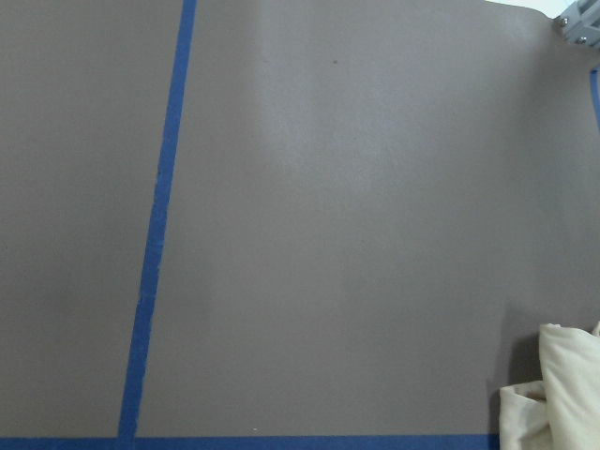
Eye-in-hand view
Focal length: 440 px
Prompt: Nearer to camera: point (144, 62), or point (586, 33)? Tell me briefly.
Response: It's point (144, 62).

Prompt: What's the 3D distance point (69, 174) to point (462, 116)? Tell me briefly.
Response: I'd say 12.1 inches.

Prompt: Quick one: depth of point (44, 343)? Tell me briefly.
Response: Estimated at 9.4 inches.

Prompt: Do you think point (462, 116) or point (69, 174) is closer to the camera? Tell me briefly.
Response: Point (69, 174) sits closer.

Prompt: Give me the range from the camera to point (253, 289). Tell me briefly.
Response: Somewhere near 11.0 inches.

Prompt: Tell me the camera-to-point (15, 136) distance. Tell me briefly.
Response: Looks like 10.6 inches.

